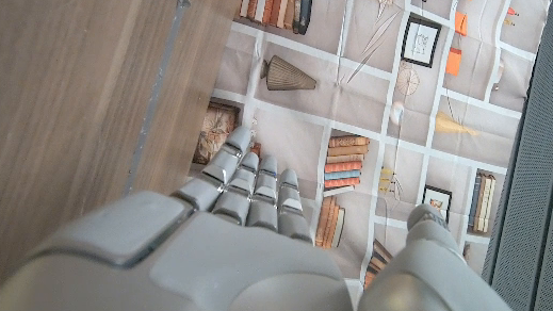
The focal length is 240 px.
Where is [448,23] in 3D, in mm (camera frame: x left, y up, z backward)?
(-462, 326, -619)

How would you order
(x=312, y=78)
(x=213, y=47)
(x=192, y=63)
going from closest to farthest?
(x=192, y=63) < (x=213, y=47) < (x=312, y=78)

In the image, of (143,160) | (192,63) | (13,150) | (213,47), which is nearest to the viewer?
(13,150)

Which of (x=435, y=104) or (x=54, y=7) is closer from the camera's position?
(x=54, y=7)

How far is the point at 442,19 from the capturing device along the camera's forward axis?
0.617m

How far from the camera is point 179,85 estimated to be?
1.132 feet

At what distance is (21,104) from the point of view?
0.449 ft

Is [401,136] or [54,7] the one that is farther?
[401,136]

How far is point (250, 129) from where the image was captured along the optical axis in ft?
1.825

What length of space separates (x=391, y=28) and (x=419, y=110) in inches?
8.20

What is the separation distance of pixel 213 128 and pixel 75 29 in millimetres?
389

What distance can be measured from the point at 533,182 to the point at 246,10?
1475mm

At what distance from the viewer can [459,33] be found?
62.2 centimetres

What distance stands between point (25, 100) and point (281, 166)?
17.90 inches

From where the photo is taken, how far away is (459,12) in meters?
0.622

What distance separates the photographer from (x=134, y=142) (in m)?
0.264

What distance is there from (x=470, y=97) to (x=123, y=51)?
79.2 centimetres

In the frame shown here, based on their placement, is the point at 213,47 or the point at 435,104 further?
the point at 435,104

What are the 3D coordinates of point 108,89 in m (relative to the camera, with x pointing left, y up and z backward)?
(0.132, 0.047, -0.201)

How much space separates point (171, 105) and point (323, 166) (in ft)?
1.205

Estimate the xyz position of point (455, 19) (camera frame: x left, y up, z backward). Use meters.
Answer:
(-0.485, 0.338, -0.621)

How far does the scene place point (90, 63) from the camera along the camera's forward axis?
0.176m

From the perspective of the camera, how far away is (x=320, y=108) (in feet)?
1.910
